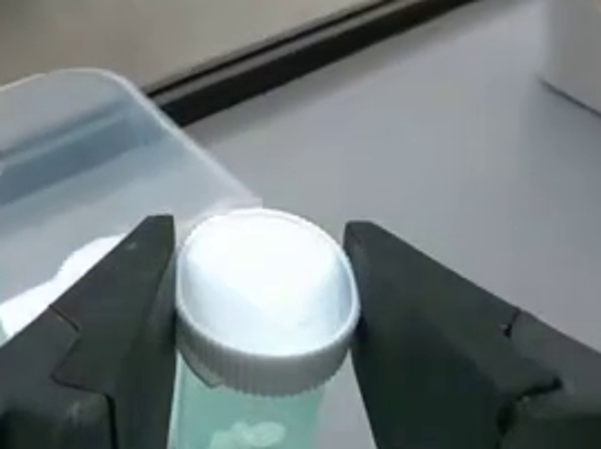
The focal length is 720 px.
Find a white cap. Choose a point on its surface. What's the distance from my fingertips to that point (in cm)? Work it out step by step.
Where the fingertips would meet: pixel (264, 250), depth ≈ 11.0 cm
White cap: pixel (268, 298), depth ≈ 9.5 cm
Ahead = object depth - fingertip depth = 9.5 - 11.0 = -1.5 cm
Right of the fingertips ≈ -0.1 cm
Down from the fingertips ≈ 0.4 cm
Straight-line distance = √(ahead² + right² + down²) = √((-1.5)² + (-0.1)² + 0.4²) = 1.6 cm
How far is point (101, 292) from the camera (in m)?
0.08
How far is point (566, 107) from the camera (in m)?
0.33
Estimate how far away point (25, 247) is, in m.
0.29
